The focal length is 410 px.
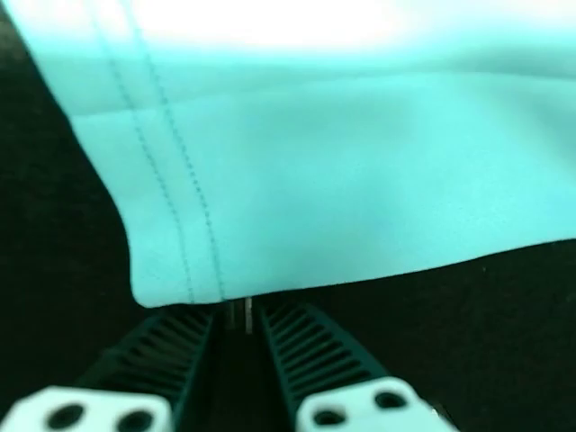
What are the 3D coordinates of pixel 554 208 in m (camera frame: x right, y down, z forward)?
(0.080, -0.001, 0.118)

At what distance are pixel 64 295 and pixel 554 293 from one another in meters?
0.158

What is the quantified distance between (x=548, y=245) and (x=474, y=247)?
2.6cm

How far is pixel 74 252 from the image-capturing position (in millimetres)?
115

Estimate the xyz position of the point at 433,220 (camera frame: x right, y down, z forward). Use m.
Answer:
(0.044, 0.003, 0.116)

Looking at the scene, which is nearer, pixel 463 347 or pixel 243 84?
pixel 243 84

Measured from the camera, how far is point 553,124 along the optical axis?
0.110 m

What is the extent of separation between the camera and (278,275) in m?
0.116

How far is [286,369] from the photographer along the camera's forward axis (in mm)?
85

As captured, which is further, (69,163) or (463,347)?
(463,347)

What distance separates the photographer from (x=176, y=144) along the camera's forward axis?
10.1cm

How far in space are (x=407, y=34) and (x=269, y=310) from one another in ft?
0.249

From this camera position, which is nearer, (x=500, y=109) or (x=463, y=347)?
(x=500, y=109)

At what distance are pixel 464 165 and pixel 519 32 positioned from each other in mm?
34

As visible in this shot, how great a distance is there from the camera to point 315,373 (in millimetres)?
83

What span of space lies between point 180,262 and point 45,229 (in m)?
0.037

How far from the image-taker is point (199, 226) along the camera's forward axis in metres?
0.109

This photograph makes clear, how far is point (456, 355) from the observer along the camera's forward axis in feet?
0.493

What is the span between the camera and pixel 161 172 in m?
0.103

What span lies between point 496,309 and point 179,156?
11.5 cm

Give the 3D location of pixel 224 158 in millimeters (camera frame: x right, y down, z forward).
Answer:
(-14, -13, 104)
